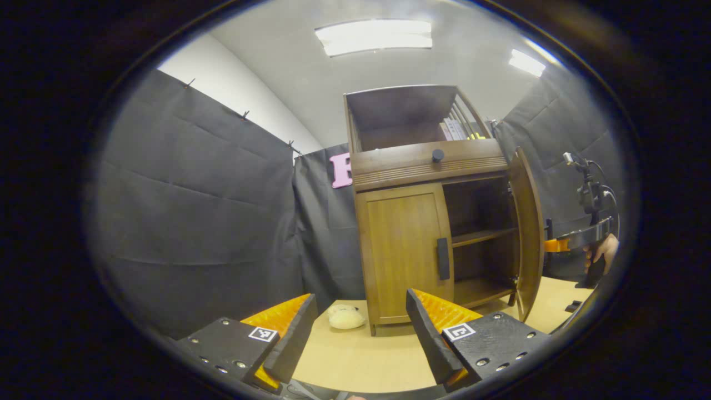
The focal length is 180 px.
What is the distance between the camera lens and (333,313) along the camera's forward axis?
0.641 m

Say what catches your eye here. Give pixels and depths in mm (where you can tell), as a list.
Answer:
- shoe cabinet [422, 166]: 587 mm
- pale laminate bench [361, 361]

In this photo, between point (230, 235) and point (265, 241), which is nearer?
point (230, 235)

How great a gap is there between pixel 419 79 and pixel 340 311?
270.2 centimetres

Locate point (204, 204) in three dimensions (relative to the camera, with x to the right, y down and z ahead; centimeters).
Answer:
(-76.8, 0.6, 66.3)

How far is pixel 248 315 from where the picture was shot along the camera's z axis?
0.657 m

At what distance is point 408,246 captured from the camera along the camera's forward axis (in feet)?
1.809

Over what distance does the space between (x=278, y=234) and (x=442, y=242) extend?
1031 mm

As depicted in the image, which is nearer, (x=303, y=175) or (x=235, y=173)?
(x=235, y=173)

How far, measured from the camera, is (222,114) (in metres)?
0.808

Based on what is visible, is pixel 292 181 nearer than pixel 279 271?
No

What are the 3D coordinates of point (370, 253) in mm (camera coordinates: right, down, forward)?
(53, 190, 571)

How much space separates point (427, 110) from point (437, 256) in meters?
0.884

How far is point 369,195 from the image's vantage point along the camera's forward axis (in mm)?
604

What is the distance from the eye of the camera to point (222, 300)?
570 mm

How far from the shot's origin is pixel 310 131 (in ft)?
8.862

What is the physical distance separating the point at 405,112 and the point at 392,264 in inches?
36.02

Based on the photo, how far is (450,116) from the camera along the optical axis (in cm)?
84.4
